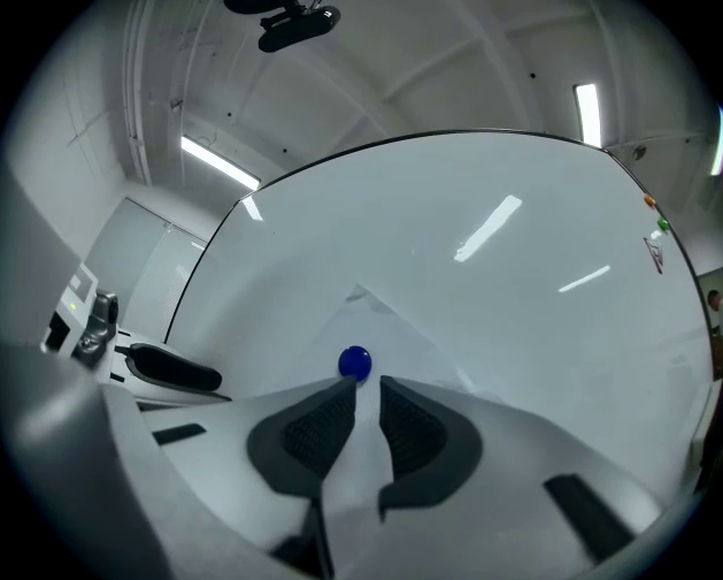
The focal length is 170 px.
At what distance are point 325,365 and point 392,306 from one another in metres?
0.08

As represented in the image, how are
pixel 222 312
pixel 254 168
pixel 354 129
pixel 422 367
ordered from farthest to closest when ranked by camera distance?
pixel 254 168, pixel 354 129, pixel 222 312, pixel 422 367

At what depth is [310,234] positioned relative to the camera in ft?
0.83

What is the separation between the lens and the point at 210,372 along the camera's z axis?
142mm

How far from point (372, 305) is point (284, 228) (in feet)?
0.79

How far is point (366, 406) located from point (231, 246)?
1.511 feet

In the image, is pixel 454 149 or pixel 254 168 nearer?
pixel 454 149

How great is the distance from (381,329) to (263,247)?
27.1 cm

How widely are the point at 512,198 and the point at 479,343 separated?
0.18 m

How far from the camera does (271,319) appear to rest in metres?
0.20

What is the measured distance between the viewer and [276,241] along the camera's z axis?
0.941 ft

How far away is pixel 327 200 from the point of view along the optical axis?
0.29 m

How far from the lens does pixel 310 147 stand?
2.16 meters

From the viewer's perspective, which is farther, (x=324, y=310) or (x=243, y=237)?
(x=243, y=237)

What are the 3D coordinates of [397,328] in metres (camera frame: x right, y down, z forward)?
(0.031, 0.033, 0.145)

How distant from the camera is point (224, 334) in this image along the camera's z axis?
232 millimetres

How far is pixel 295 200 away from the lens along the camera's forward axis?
0.34 meters

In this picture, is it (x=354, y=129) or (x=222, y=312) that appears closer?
(x=222, y=312)

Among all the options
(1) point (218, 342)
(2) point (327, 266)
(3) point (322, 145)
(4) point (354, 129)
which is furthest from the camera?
(3) point (322, 145)

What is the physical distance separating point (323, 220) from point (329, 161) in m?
0.26

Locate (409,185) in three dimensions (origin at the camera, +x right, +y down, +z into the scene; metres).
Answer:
(0.071, -0.153, 0.228)

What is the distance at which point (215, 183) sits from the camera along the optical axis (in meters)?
2.22

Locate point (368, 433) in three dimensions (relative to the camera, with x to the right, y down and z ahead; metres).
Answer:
(0.005, 0.113, 0.114)
